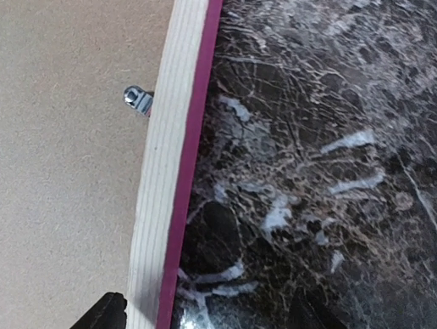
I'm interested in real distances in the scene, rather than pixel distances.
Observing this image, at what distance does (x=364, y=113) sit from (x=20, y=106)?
0.572 feet

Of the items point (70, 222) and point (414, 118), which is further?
point (70, 222)

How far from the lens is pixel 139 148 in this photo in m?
0.12

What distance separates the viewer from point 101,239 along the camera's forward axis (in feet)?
0.40

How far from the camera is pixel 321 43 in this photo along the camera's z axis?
0.360 ft

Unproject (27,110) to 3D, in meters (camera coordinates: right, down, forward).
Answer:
(-0.106, -0.029, 0.135)

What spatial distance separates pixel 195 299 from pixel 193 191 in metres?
0.05

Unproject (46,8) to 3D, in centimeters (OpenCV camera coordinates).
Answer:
(-10.3, -9.5, 13.7)

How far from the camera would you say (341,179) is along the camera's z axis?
107 mm

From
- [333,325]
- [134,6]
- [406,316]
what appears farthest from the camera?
[134,6]

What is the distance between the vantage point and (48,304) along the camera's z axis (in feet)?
0.42

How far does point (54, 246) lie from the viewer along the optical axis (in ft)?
0.42

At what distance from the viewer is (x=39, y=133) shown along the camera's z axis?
0.13 metres

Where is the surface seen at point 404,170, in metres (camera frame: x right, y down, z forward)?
(0.075, 0.003, 0.101)

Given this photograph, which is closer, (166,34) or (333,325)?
(333,325)

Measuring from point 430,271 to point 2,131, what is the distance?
0.23 metres

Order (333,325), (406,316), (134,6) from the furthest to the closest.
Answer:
(134,6), (406,316), (333,325)

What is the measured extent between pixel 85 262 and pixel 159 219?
2.03 inches

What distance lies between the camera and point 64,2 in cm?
13.4

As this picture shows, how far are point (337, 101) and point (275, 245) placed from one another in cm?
6.2

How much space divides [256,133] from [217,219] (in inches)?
1.49

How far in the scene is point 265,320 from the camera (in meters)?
0.11

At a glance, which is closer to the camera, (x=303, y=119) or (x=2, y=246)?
(x=303, y=119)
